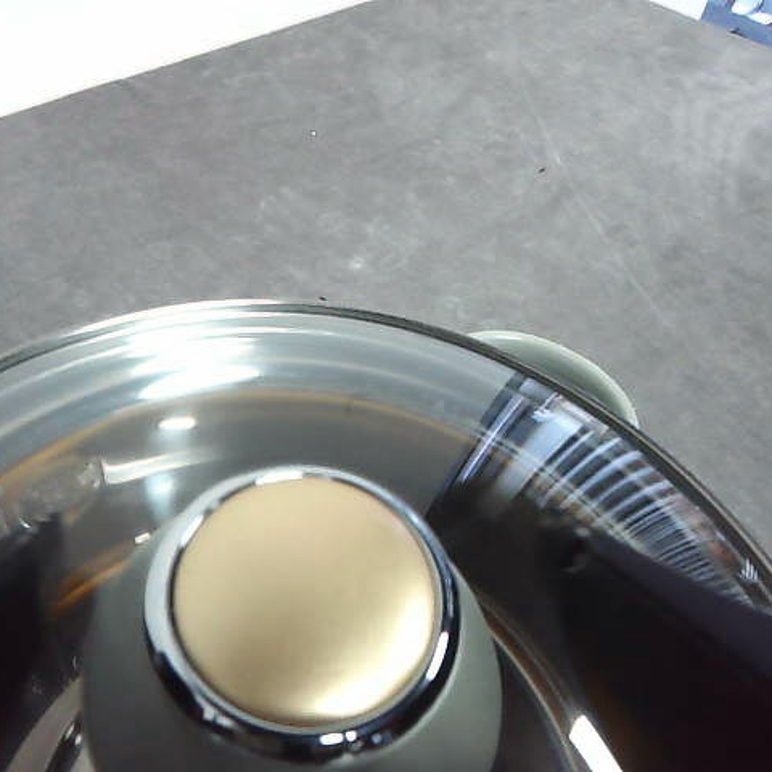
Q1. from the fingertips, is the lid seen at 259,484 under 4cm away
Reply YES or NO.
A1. YES

